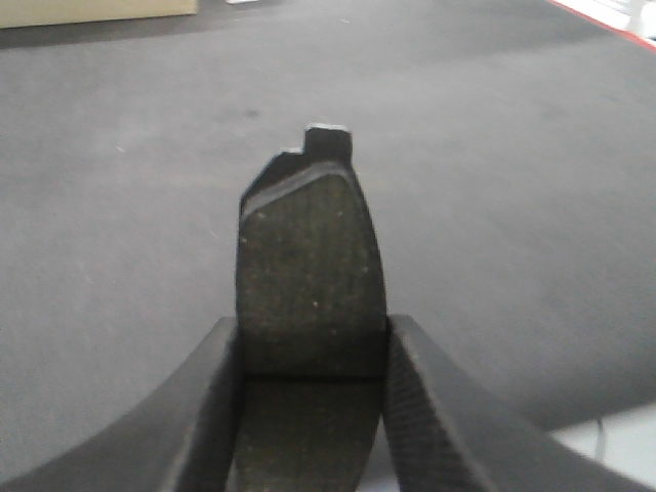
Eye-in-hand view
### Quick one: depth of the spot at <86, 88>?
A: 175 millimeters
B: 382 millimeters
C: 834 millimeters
C: 834 millimeters

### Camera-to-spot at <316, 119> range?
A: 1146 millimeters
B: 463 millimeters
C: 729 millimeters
C: 729 millimeters

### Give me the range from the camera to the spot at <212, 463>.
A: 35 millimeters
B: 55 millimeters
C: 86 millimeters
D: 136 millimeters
C: 86 millimeters

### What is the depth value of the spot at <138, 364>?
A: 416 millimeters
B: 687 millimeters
A: 416 millimeters

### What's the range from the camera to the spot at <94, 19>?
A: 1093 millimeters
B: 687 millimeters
A: 1093 millimeters

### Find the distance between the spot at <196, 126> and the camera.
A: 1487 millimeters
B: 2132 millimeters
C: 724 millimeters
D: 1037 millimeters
C: 724 millimeters

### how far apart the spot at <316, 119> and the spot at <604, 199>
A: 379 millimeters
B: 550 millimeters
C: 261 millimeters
A: 379 millimeters

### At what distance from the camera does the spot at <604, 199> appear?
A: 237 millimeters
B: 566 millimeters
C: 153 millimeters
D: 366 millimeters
B: 566 millimeters

